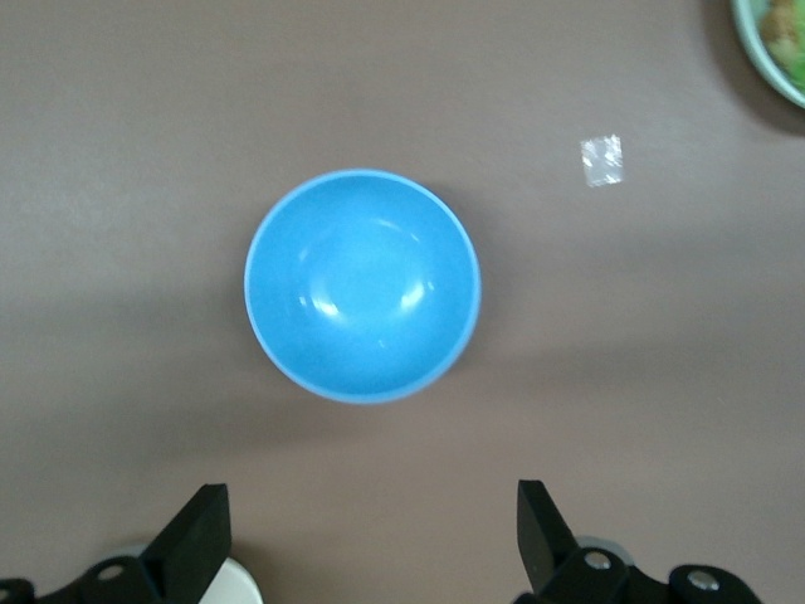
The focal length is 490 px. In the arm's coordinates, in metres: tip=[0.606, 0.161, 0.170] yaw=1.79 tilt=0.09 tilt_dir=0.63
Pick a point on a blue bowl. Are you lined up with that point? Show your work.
Blue bowl: at (362, 287)
Going straight down, the gripper lands at: (382, 363)
Error right in the image ~ -0.012 m
Error up in the image ~ 0.048 m
Image right, in the arm's axes = (cos(yaw), sin(yaw)) = (cos(1.79), sin(1.79)) = (-0.217, 0.976)
Image up, in the arm's axes = (-sin(yaw), cos(yaw)) = (-0.976, -0.217)
Move = error right * image right + error up * image up = -0.012 * (-0.217, 0.976) + 0.048 * (-0.976, -0.217) = (-0.044, -0.022) m
New position = tip + move = (0.606, 0.161) + (-0.044, -0.022) = (0.562, 0.139) m
Length of the move = sqrt((-0.044)**2 + (-0.022)**2) = 0.049 m
Lined up (within 0.02 m)? 0.049 >= 0.02, so no
